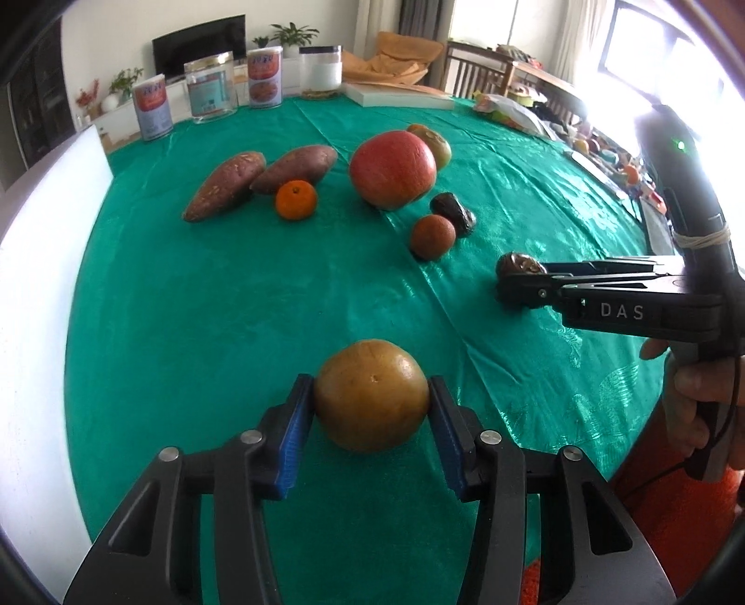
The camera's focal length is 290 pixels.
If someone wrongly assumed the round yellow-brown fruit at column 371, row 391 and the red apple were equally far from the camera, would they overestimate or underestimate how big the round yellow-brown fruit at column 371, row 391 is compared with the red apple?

overestimate

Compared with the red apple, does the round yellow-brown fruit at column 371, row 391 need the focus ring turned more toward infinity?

no

